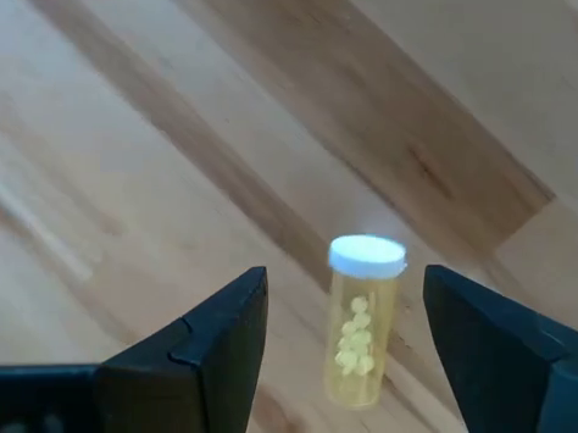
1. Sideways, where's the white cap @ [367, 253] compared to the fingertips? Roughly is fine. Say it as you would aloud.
Right by one centimetre.
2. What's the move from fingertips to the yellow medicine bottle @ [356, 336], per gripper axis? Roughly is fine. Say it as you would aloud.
Right by one centimetre, down by five centimetres, forward by four centimetres.
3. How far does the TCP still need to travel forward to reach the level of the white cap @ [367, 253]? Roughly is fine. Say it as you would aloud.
Four centimetres.
